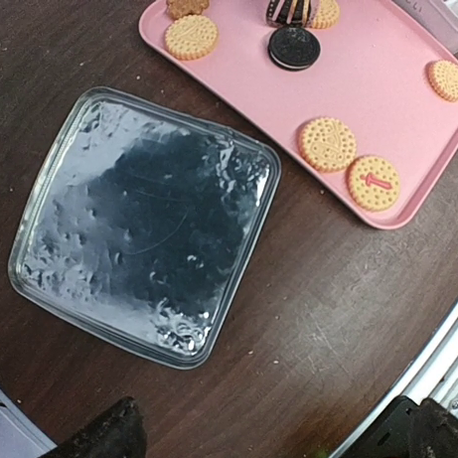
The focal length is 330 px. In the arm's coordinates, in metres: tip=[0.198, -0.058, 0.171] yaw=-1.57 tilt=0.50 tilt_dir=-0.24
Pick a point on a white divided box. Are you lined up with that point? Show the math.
White divided box: pixel (456, 22)
Where the gripper would land: (251, 328)
Error right in the picture ≈ 0.194 m
Error up in the picture ≈ 0.285 m
Picture right, in the arm's axes = (cos(yaw), sin(yaw)) = (cos(-1.57), sin(-1.57)) = (0.001, -1.000)
Picture up, in the arm's axes = (-sin(yaw), cos(yaw)) = (1.000, 0.001)
Move = error right × picture right + error up × picture up = 0.194 × (0.001, -1.000) + 0.285 × (1.000, 0.001) = (0.285, -0.194) m
Goal = tip + move = (0.198, -0.058) + (0.285, -0.194) = (0.483, -0.252) m
Length of the move = √(0.285² + (-0.194)²) = 0.345 m
Lined up (within 0.02 m)? 0.345 ≥ 0.02, so no
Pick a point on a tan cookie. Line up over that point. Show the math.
Tan cookie: pixel (372, 179)
Where the gripper would land: (251, 328)
Error right in the picture ≈ 0.099 m
Error up in the picture ≈ 0.120 m
Picture right, in the arm's axes = (cos(yaw), sin(yaw)) = (cos(-1.57), sin(-1.57)) = (0.001, -1.000)
Picture up, in the arm's axes = (-sin(yaw), cos(yaw)) = (1.000, 0.001)
Move = error right × picture right + error up × picture up = 0.099 × (0.001, -1.000) + 0.120 × (1.000, 0.001) = (0.120, -0.099) m
Goal = tip + move = (0.198, -0.058) + (0.120, -0.099) = (0.318, -0.157) m
Length of the move = √(0.120² + (-0.099)²) = 0.156 m
Lined up already (within 0.02 m)? 0.156 ≥ 0.02, so no
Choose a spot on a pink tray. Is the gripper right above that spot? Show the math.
Pink tray: pixel (366, 81)
Where the gripper would land: (251, 328)
Error right in the picture ≈ 0.103 m
Error up in the picture ≈ 0.217 m
Picture right, in the arm's axes = (cos(yaw), sin(yaw)) = (cos(-1.57), sin(-1.57)) = (0.001, -1.000)
Picture up, in the arm's axes = (-sin(yaw), cos(yaw)) = (1.000, 0.001)
Move = error right × picture right + error up × picture up = 0.103 × (0.001, -1.000) + 0.217 × (1.000, 0.001) = (0.217, -0.103) m
Goal = tip + move = (0.198, -0.058) + (0.217, -0.103) = (0.415, -0.161) m
Length of the move = √(0.217² + (-0.103)²) = 0.240 m
Lined up (within 0.02 m)? 0.240 ≥ 0.02, so no
